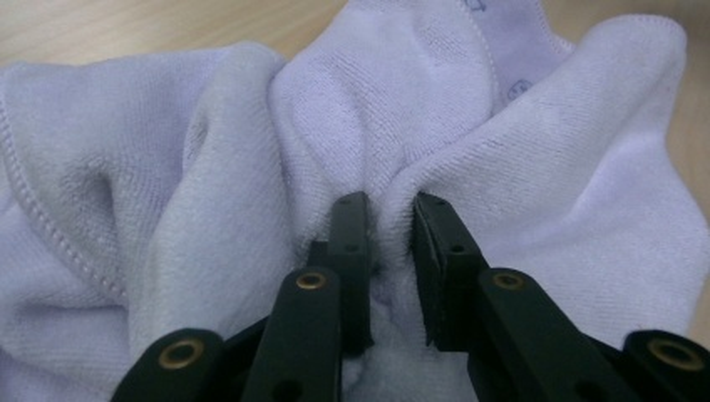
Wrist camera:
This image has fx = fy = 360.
The point at (49, 365) has a depth from the camera of 93mm.
The nearer to the camera, of the point at (335, 71) and the point at (352, 178), is the point at (352, 178).
The point at (352, 178) and the point at (416, 339) are 54mm apart.
By my estimate, the point at (416, 339) is 94mm from the camera.
Of the point at (406, 119) and the point at (121, 200), the more distant from the viewpoint is the point at (406, 119).
The point at (102, 258) is at a depth of 103mm.
A straight line from the point at (121, 200) to the point at (335, 71) would be 90mm long.
